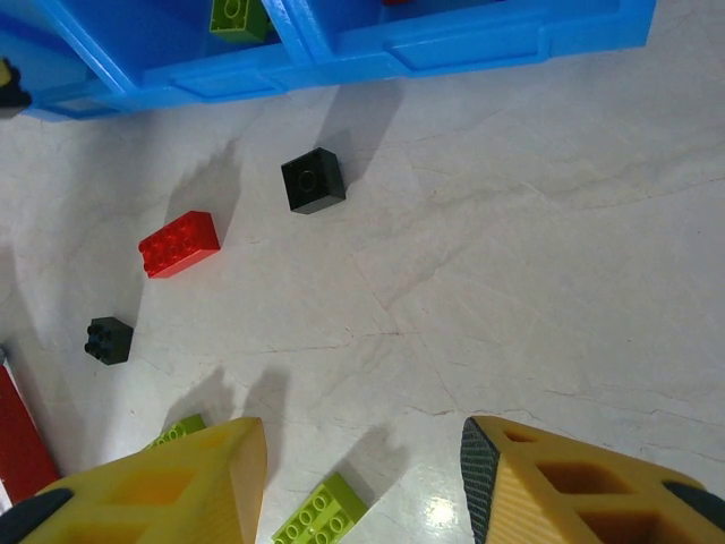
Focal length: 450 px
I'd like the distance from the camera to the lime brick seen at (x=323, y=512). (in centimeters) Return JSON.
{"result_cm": 28.0}
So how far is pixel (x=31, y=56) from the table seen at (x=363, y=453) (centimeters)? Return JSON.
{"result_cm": 41.7}
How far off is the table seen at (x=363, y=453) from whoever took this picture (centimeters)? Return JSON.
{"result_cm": 28.8}
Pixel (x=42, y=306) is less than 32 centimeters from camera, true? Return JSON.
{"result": false}
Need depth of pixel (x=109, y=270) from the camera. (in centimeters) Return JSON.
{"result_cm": 40.5}
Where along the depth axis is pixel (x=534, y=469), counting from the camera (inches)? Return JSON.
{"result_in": 2.7}
